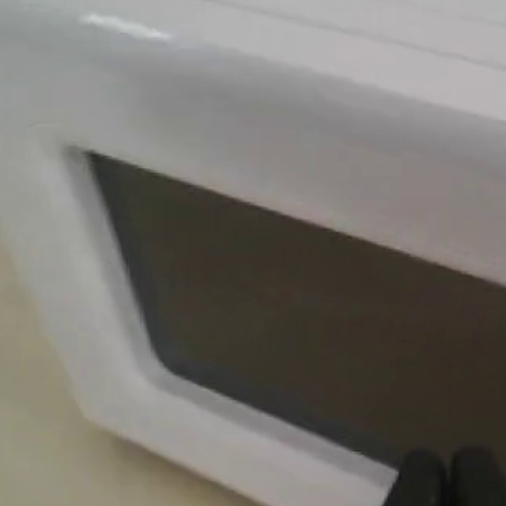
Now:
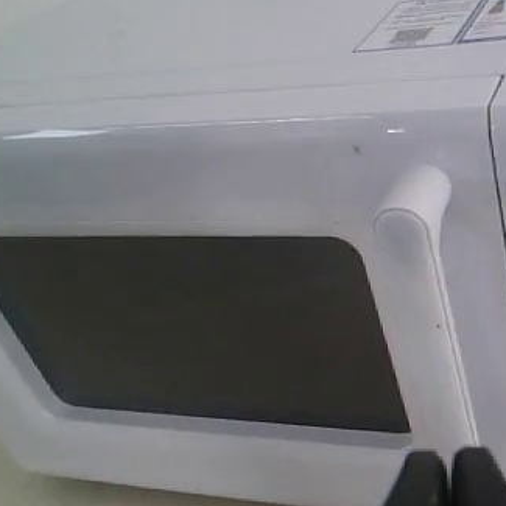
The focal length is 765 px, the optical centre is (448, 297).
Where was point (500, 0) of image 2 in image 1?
out of view
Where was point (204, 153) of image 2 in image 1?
out of view
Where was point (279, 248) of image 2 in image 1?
out of view
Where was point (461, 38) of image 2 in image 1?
out of view
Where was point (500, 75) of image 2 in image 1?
out of view
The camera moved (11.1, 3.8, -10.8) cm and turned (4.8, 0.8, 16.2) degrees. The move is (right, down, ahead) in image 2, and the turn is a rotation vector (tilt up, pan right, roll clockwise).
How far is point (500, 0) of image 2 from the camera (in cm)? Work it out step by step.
Same point in image 1: out of view, so can't triangulate
Estimated depth ≈ 35.1 cm
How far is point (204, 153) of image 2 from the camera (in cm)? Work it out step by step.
Same point in image 1: out of view, so can't triangulate
Estimated depth ≈ 30.1 cm
